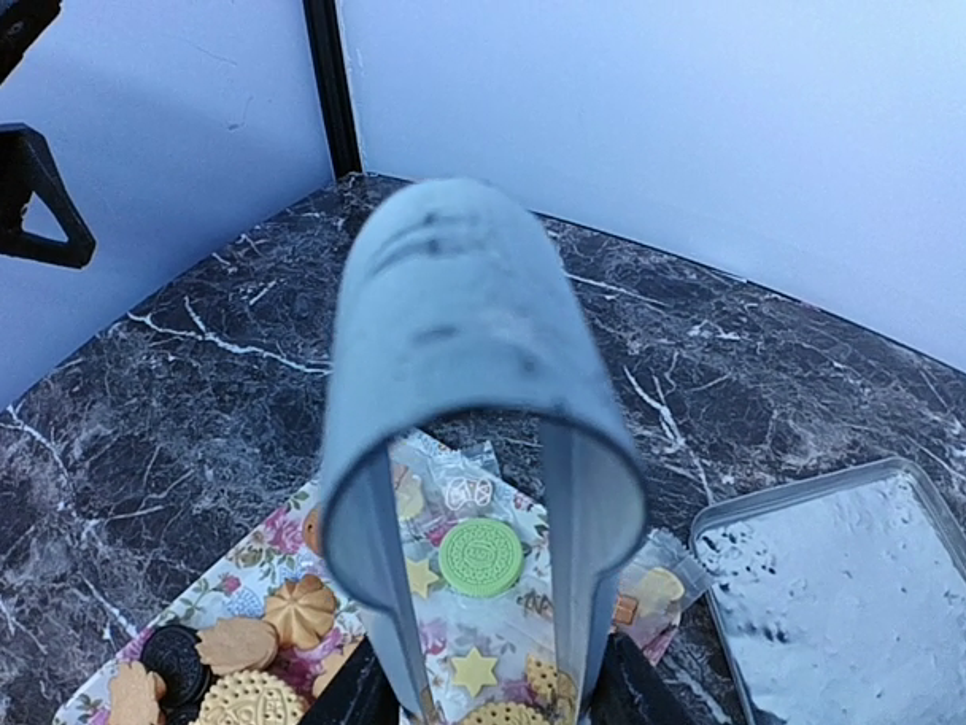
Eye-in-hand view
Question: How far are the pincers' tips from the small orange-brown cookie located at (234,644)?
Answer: 19.7 cm

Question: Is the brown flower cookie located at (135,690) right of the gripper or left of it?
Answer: Left

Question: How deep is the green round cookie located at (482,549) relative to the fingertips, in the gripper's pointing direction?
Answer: 15.0 cm

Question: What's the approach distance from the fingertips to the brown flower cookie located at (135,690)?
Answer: 5.0 cm

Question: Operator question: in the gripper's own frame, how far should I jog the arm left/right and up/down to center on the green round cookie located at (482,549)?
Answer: Left by 0.7 cm / down by 11.0 cm

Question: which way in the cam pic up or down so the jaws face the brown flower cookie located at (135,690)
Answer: Down

